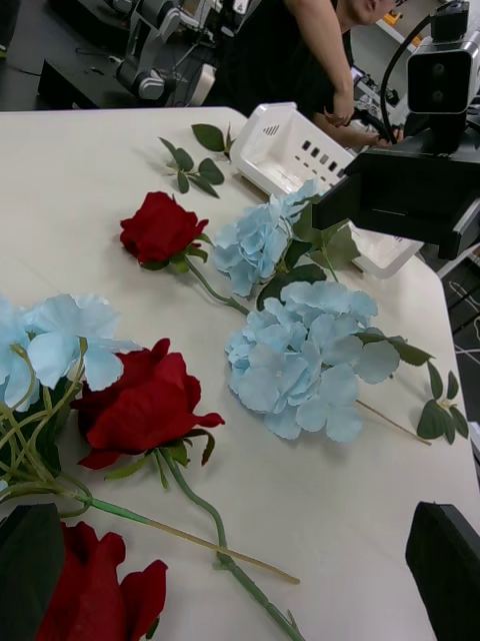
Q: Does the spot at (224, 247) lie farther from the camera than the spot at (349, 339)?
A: yes
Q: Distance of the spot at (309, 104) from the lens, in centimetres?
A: 145.8cm
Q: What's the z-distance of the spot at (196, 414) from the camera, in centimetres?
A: 31.8cm
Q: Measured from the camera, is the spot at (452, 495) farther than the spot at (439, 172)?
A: yes
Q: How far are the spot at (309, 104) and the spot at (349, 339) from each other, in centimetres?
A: 141.0cm
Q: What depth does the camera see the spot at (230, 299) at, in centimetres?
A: 43.8cm
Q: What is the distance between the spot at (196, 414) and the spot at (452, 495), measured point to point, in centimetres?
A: 31.7cm
